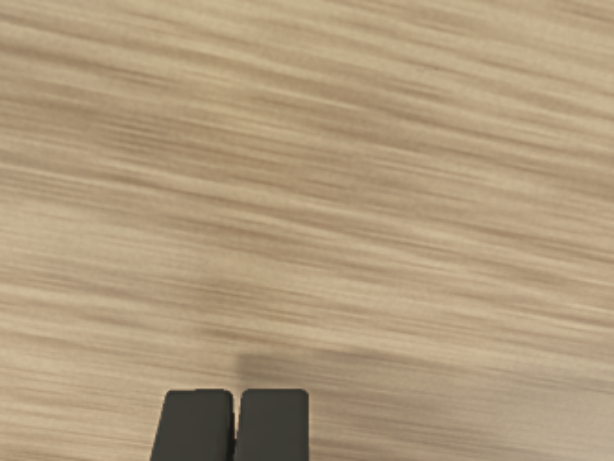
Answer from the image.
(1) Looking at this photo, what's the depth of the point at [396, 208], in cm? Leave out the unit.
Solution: 11.0
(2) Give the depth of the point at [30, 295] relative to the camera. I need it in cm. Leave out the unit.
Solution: 11.5
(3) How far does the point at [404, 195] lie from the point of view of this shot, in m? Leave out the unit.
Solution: 0.109
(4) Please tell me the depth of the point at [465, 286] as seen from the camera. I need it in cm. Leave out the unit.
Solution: 11.7
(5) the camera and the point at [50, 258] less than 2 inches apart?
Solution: No
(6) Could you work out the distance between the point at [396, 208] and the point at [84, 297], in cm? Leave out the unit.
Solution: 4.7
